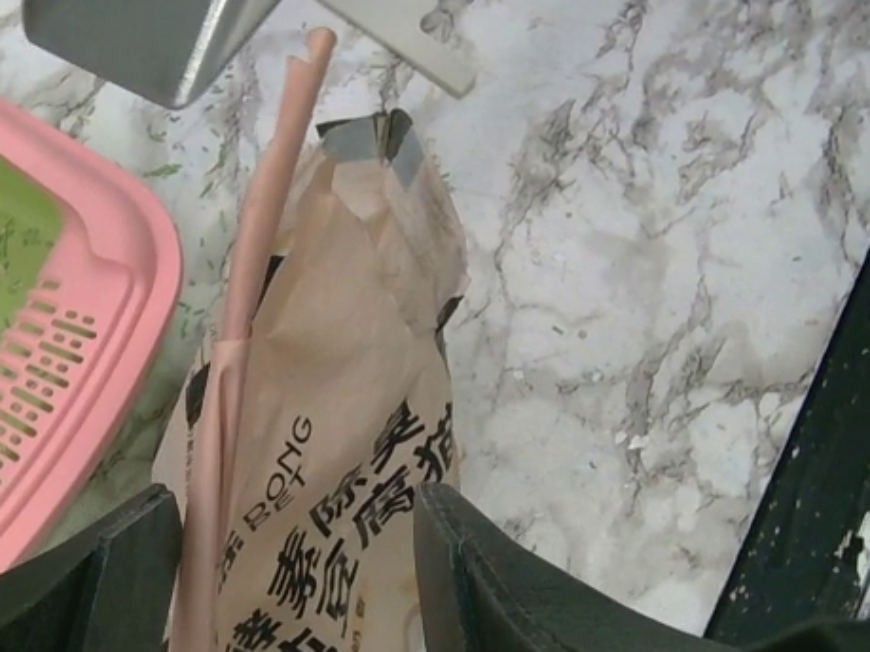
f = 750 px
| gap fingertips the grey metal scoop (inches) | 6.0 |
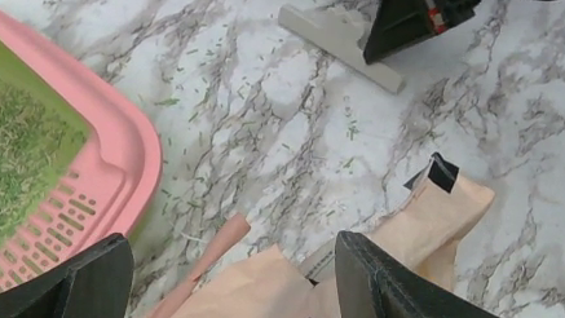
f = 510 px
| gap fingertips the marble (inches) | 17.3 |
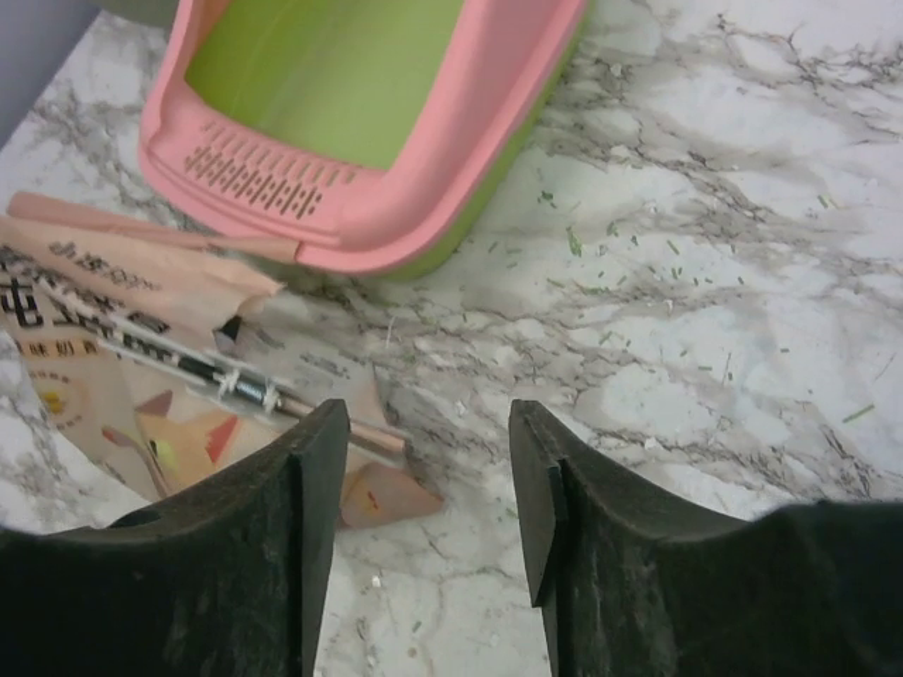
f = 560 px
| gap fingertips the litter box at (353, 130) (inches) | 15.0 |
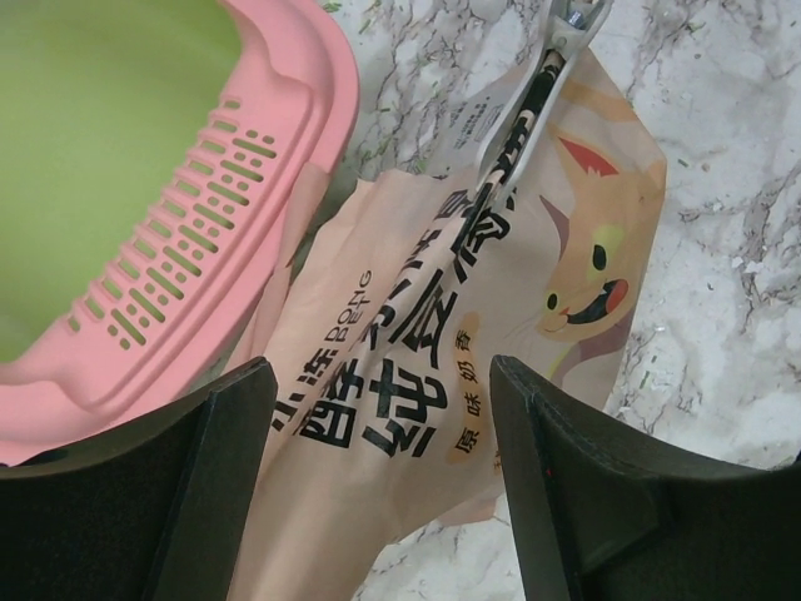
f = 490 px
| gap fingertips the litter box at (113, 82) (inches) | 13.1 |
